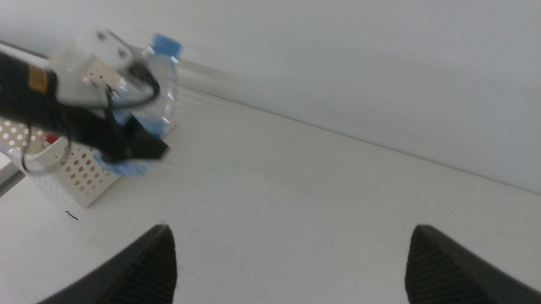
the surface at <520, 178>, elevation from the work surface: 29 millimeters
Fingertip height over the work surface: 393 millimeters
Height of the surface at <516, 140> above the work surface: 99 millimeters
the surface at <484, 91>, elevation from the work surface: 164 millimeters
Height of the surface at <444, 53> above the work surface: 205 millimeters
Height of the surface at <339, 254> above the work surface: 0 millimeters
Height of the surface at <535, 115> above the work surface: 150 millimeters
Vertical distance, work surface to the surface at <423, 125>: 71 millimeters
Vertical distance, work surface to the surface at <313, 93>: 65 millimeters
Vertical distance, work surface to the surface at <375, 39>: 203 millimeters
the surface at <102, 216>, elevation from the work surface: 0 millimeters
